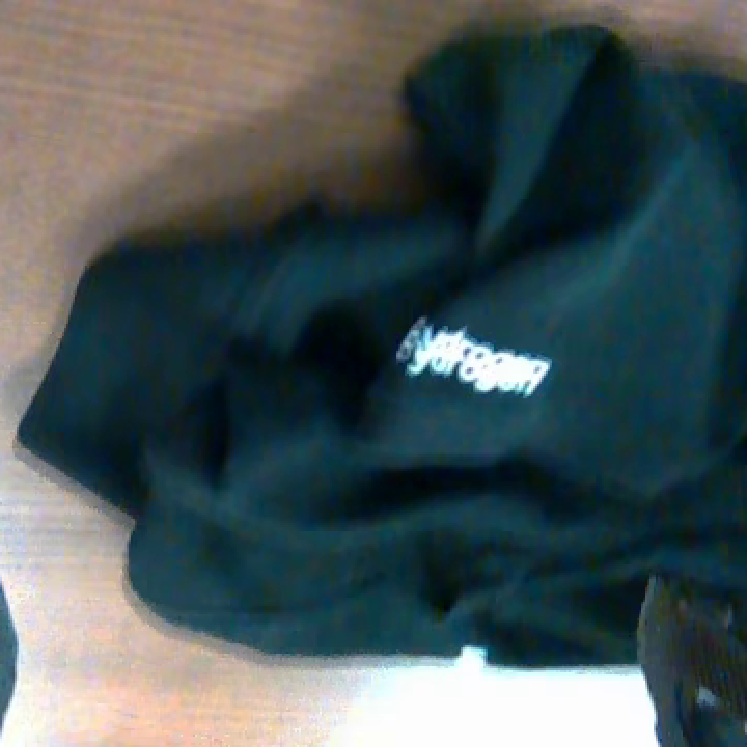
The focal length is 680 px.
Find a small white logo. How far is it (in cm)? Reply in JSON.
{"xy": [438, 351], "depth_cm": 19.0}
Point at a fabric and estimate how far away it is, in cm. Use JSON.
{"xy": [552, 386], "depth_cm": 20.8}
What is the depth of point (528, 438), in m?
0.218
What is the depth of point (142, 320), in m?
0.219
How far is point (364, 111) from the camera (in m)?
0.227
